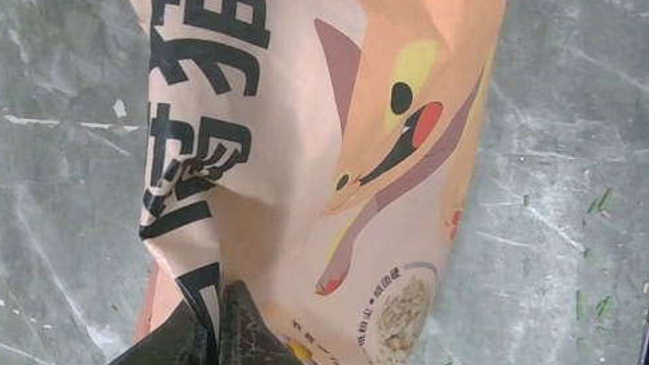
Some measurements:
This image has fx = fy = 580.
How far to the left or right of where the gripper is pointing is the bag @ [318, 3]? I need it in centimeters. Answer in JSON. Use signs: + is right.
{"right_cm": 2.1}
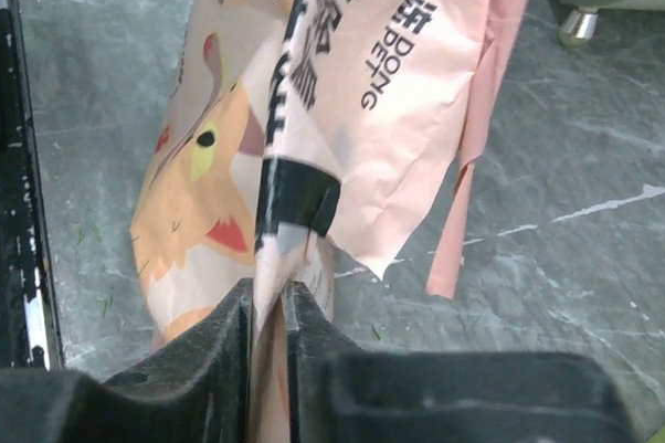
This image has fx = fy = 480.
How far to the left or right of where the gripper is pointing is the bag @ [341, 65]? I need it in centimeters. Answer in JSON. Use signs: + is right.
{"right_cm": 2.5}
